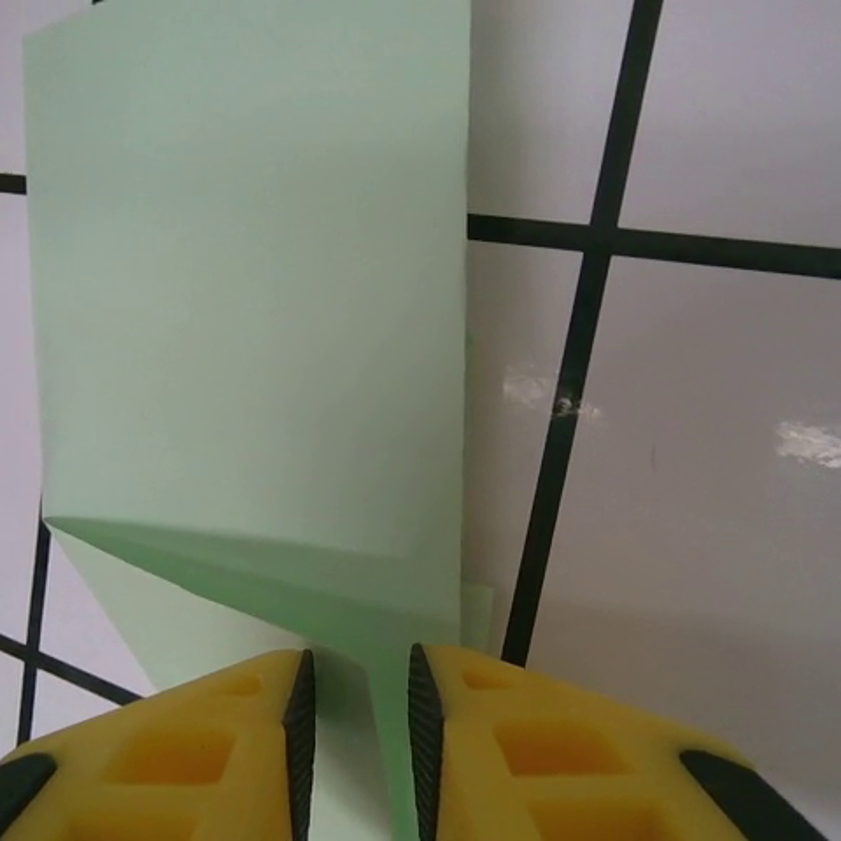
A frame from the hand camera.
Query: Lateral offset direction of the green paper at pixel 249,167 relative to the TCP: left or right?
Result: Left.
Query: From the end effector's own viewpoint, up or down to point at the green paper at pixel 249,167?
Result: Up.
